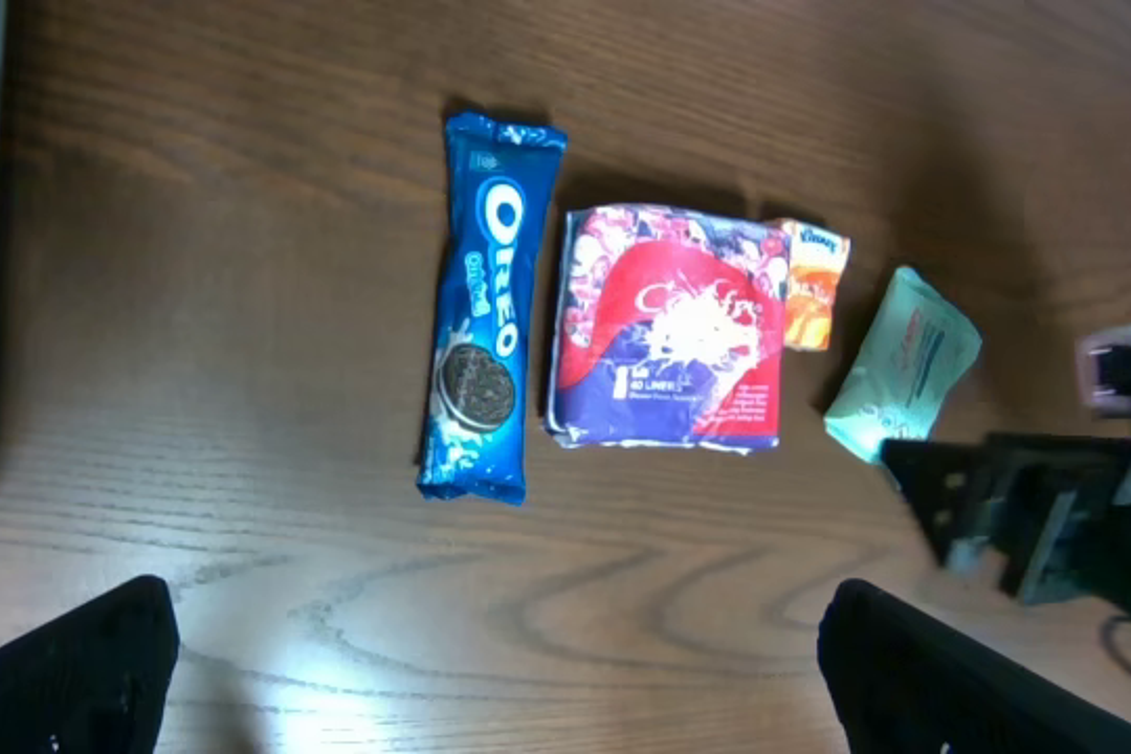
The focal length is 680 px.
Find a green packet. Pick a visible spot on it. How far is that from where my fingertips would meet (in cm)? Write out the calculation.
Where the fingertips would meet: at (487, 619), depth ~ 9.5 cm
Green packet: at (922, 342), depth ~ 43.6 cm
Forward = object depth - fingertip depth = 43.6 - 9.5 = 34.1 cm
Right of the fingertips ~ 27.8 cm
Down from the fingertips ~ -5.7 cm
Distance = sqrt(forward**2 + right**2 + down**2) = sqrt(34.1**2 + 27.8**2 + (-5.7)**2) = 44.4 cm
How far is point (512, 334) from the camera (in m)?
0.347
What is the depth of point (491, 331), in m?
0.343
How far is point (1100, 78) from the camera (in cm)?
51.2
